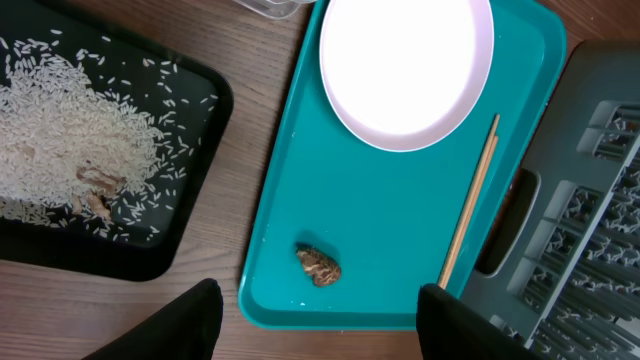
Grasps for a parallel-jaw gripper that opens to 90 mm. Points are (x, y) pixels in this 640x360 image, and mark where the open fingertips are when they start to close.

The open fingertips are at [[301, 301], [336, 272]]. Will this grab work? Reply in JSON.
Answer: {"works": false, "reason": "finger_hits_object"}

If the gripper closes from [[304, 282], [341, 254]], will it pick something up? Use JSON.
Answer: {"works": true}

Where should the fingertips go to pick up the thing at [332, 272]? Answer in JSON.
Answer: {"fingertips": [[297, 273], [337, 248]]}

